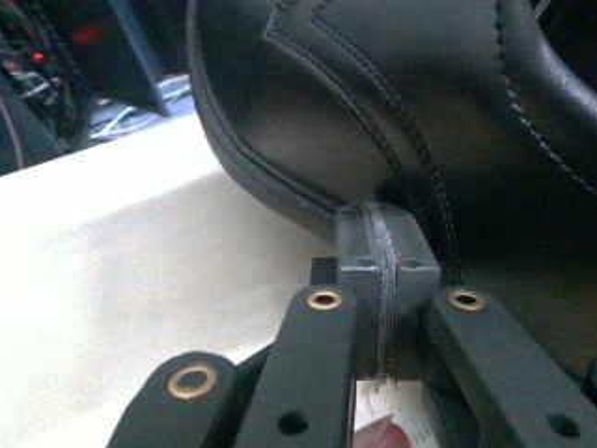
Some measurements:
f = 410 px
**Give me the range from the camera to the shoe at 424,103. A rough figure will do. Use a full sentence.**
The range from the camera to the shoe at 424,103 is 8 centimetres.

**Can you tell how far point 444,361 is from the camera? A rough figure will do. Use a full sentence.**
Seen from the camera, point 444,361 lies at a depth of 7 centimetres.

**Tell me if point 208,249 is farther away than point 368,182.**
yep

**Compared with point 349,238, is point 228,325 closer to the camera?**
nope

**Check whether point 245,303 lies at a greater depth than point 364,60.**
yep

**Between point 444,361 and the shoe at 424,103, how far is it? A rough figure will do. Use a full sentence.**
The 3D distance between the shoe at 424,103 and point 444,361 comes to 5 centimetres.

